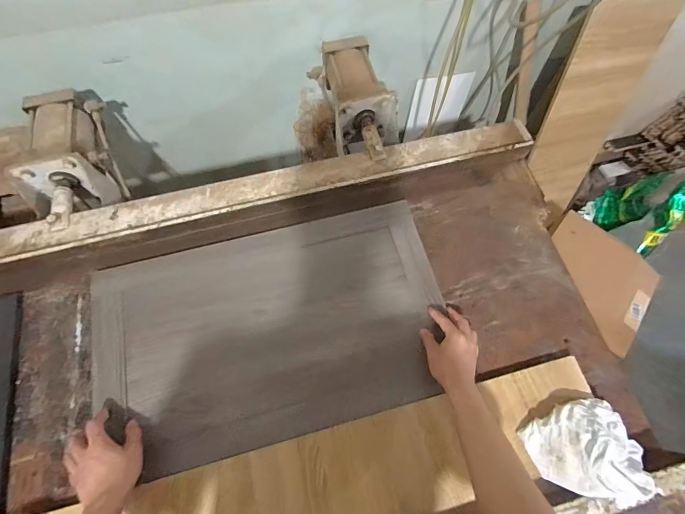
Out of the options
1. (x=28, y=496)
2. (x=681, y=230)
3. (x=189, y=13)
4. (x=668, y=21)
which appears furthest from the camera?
(x=681, y=230)

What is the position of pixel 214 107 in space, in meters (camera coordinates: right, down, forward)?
(-0.392, -0.459, 1.004)

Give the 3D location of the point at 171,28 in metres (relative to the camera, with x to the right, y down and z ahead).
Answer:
(-0.404, -0.540, 0.775)

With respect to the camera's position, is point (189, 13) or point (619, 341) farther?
point (619, 341)

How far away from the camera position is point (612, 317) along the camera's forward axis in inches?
38.90

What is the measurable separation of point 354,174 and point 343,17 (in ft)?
1.348

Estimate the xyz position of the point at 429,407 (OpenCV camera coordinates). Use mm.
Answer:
(153, 265, 578)

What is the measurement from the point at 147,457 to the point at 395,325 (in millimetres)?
465

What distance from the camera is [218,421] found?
55.7 centimetres

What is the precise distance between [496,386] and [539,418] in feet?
0.246

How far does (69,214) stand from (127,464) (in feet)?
1.655

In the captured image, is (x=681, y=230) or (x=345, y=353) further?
(x=681, y=230)

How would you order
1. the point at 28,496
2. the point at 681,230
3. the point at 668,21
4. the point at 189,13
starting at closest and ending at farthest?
the point at 28,496 < the point at 189,13 < the point at 668,21 < the point at 681,230

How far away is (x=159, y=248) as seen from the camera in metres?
0.683

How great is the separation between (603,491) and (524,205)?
20.49 inches

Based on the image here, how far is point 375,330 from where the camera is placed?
0.628 metres

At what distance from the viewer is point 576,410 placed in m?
0.531

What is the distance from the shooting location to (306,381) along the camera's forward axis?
58.8 cm

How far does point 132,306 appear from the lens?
25.01 inches

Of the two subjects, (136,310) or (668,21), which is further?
(668,21)

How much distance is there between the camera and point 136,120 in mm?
966

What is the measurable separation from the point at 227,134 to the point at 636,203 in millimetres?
1545

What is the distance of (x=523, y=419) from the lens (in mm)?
551
